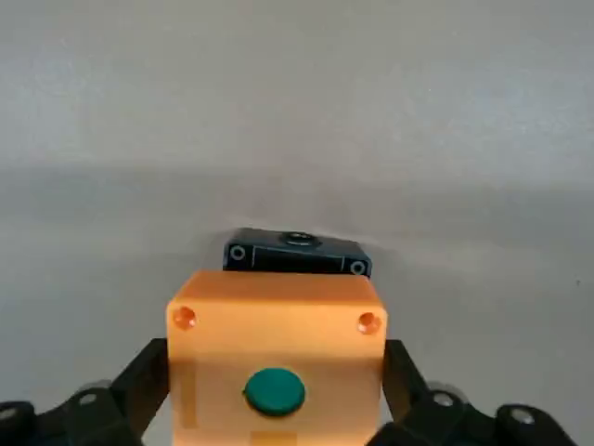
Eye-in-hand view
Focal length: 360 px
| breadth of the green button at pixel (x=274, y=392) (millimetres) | 22 |
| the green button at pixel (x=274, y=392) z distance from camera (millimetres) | 129 |
